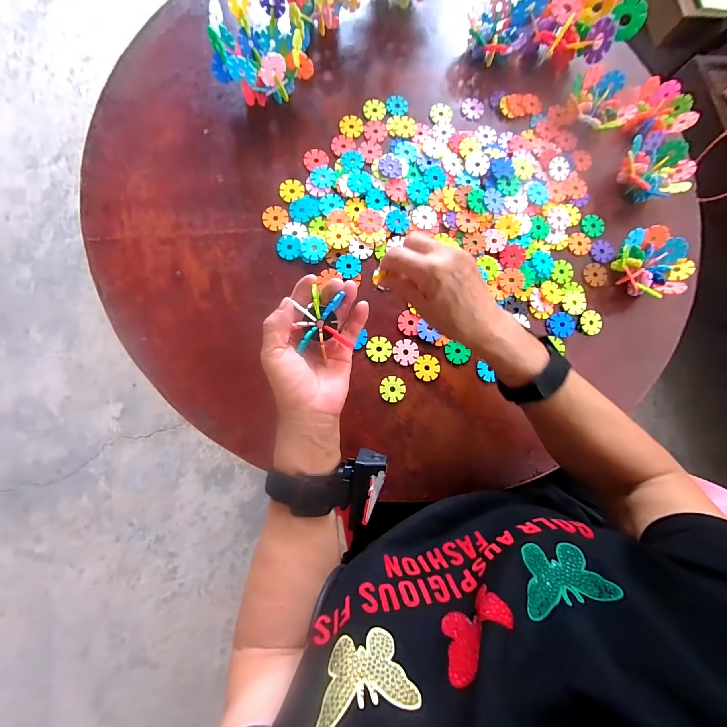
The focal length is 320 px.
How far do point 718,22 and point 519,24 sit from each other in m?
0.841

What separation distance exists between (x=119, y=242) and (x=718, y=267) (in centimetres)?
126.4

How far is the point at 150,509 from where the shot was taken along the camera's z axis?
823 millimetres

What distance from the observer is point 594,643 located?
0.565 feet

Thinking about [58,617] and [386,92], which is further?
[58,617]

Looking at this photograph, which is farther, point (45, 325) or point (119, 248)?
point (45, 325)

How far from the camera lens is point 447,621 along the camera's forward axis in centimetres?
20.8

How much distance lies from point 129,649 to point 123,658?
0.060 feet

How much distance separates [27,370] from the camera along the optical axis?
33.50 inches

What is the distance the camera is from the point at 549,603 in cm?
19.9

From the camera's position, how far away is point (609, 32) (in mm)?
385

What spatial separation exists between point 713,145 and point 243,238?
103.3cm

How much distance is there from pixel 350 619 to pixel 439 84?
0.616 m

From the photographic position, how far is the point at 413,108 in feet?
1.441

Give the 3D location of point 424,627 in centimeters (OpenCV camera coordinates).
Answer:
(3.9, 16.7, 20.3)

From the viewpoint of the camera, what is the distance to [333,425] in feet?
0.951

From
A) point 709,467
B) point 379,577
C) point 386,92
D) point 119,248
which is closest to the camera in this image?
point 379,577

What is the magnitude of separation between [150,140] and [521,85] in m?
0.513

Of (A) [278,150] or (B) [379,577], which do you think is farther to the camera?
(A) [278,150]

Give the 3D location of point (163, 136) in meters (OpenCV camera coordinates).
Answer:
(-0.257, -0.292, 0.412)

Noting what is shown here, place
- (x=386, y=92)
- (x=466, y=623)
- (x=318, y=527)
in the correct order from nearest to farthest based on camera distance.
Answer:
(x=466, y=623) < (x=318, y=527) < (x=386, y=92)

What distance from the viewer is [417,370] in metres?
0.394

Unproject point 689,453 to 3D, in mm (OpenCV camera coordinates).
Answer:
(916, 253, 902)
